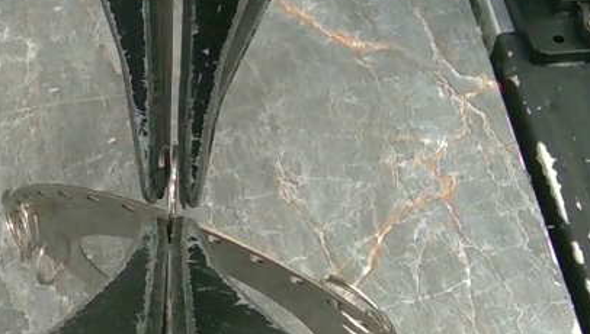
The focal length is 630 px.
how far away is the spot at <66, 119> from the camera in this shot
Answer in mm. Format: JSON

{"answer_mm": 356}

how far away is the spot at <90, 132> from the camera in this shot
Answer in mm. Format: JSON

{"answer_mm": 351}

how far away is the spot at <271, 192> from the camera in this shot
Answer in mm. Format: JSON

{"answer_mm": 333}

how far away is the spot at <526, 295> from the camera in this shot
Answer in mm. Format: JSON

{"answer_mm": 307}

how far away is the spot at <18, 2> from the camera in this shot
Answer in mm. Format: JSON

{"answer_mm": 410}

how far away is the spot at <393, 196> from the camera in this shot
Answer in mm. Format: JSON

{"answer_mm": 333}

